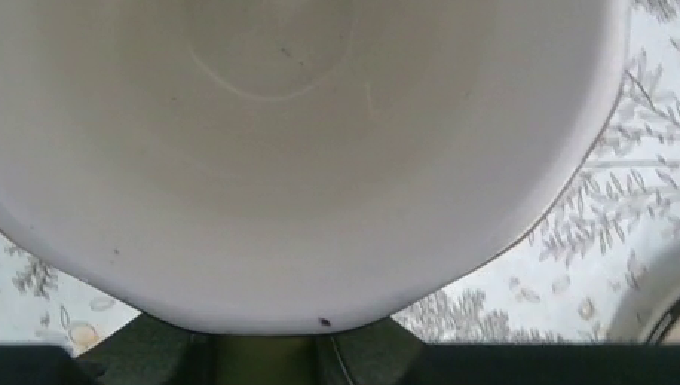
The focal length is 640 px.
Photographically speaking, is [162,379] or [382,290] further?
[382,290]

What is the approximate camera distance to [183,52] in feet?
0.352

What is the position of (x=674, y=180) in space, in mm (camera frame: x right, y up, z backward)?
(122, 5, -245)

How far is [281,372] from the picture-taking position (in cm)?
10.0

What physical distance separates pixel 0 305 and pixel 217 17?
6.62 inches

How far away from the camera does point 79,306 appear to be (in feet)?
0.742

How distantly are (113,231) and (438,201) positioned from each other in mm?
45

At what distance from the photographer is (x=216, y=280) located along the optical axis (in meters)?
0.086

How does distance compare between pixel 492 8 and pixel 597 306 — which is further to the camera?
pixel 597 306

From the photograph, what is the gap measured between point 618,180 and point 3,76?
217mm

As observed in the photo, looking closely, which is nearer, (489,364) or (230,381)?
(489,364)

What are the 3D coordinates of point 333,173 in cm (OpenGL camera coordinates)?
(-0.1, 0.3, -9.8)

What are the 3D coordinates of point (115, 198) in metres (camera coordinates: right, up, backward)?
(-0.032, -0.001, -0.088)

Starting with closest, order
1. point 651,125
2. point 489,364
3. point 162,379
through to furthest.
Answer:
point 489,364, point 162,379, point 651,125

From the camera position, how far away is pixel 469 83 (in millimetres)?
93

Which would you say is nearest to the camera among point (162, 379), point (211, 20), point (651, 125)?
point (162, 379)

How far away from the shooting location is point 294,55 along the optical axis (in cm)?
11.1

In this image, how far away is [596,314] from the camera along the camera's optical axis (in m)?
0.257

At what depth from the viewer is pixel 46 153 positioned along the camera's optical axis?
0.084 meters

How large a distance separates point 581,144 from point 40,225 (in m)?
0.070

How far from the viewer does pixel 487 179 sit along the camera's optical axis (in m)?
0.087

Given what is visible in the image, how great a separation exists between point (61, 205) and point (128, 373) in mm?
26

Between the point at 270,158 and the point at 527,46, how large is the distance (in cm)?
4.1
